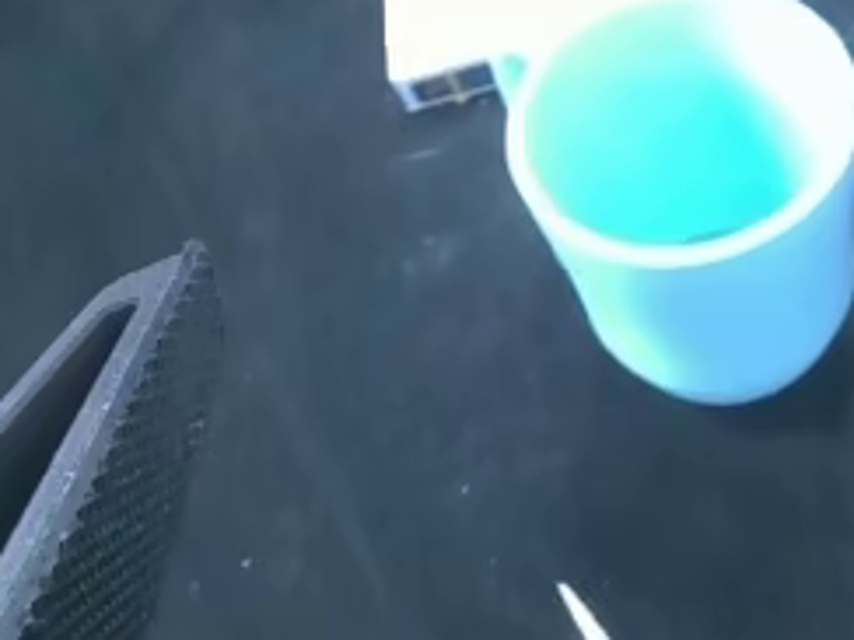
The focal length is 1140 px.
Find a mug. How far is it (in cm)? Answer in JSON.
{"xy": [680, 113], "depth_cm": 29.0}
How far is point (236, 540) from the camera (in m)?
0.34
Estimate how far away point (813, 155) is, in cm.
27.7
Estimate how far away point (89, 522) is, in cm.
9.5
